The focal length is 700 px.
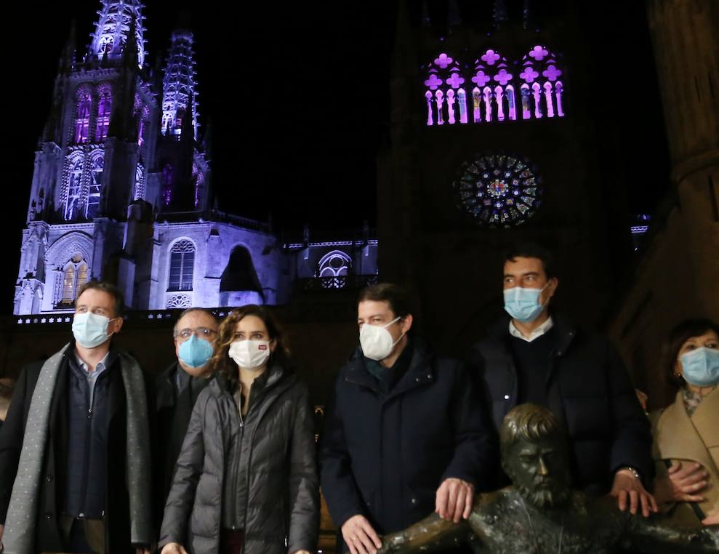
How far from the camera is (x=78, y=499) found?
340cm

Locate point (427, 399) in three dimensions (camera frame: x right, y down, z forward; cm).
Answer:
(30, 53, 302)

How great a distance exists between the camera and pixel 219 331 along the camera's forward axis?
3.66 metres

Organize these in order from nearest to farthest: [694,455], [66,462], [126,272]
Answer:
1. [694,455]
2. [66,462]
3. [126,272]

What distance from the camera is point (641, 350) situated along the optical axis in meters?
16.2

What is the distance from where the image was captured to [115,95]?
1817 inches

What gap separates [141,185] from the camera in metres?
46.9

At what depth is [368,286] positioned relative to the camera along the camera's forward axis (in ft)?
10.9

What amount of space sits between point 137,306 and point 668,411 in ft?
122

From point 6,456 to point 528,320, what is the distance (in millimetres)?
2578

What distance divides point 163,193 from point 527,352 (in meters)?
49.2

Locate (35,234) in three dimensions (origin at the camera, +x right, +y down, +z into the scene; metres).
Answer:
(-18.98, -2.50, 42.76)

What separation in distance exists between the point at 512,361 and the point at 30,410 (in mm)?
2322

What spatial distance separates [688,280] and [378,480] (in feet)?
32.7

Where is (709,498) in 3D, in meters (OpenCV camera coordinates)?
(1.49, 0.94, 2.86)

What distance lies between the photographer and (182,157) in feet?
171

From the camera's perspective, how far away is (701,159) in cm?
1059

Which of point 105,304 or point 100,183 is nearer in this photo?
point 105,304

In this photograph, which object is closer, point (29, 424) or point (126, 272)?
point (29, 424)

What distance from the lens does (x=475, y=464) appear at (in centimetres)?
275

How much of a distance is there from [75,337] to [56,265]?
41721 mm

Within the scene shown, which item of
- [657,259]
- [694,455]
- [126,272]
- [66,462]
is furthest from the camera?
[126,272]

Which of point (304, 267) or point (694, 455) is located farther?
point (304, 267)
